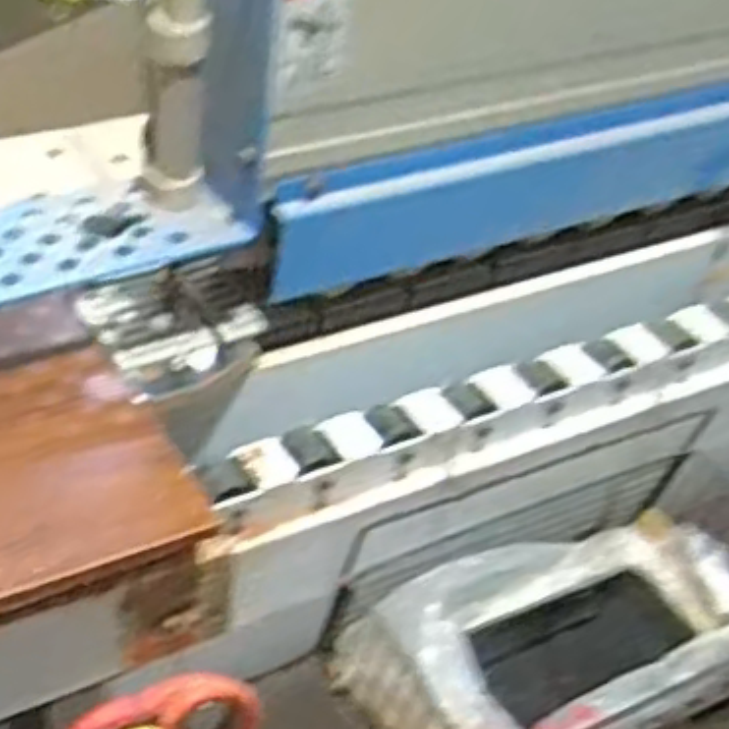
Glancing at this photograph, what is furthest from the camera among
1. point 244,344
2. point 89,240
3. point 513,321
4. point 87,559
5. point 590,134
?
point 513,321

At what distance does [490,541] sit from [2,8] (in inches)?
28.59

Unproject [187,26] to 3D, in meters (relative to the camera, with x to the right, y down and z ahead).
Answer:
(-0.085, -0.158, 0.544)

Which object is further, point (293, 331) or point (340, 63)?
point (293, 331)

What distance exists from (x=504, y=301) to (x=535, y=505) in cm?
15.2

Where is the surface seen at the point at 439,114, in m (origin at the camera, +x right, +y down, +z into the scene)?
(0.038, -0.133, 0.636)

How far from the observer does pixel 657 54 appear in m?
0.704

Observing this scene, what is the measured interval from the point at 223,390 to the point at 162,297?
0.252ft

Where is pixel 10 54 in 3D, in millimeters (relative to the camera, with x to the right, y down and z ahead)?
(-343, -298, 1092)

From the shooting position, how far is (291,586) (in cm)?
58.9

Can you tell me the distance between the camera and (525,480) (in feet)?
2.123

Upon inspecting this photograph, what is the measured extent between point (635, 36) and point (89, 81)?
599mm

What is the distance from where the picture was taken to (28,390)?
56.3 cm

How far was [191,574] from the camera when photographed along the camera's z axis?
534mm

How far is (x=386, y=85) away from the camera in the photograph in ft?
1.987

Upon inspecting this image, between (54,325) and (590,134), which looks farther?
(590,134)

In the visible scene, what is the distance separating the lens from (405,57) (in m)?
0.606

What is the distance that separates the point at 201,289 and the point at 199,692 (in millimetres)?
231

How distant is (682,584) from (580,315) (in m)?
0.207

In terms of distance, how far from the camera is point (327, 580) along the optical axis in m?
0.601

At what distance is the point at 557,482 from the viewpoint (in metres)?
0.663

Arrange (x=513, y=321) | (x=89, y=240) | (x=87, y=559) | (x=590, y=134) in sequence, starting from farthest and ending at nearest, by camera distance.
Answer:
(x=513, y=321), (x=590, y=134), (x=89, y=240), (x=87, y=559)

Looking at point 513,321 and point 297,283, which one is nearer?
point 297,283
